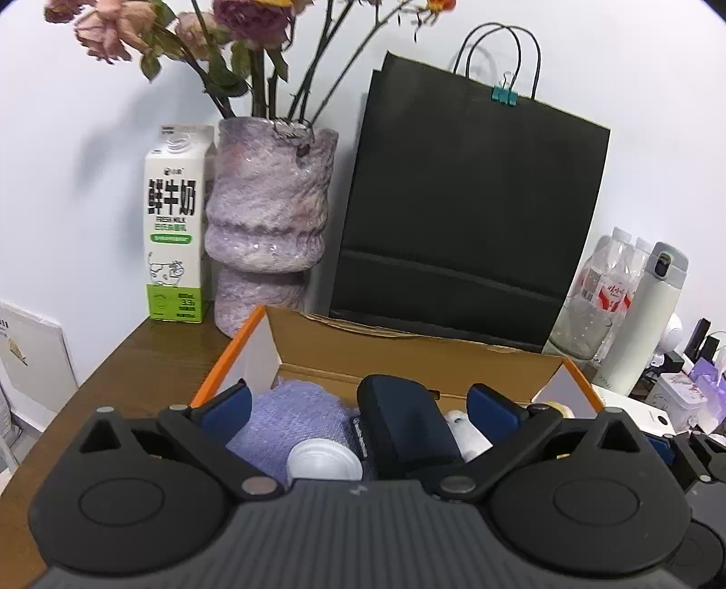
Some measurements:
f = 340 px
At what distance from the camera does the point at x=178, y=403 appear, in centimetres? Number only. -> 26.6
depth from camera for the point at x=445, y=49
Measure in centimetres. Number only. -> 32.2
Is the separation between the point at x=82, y=177 and the camera under 20 cm? Reply YES or NO. -> NO.
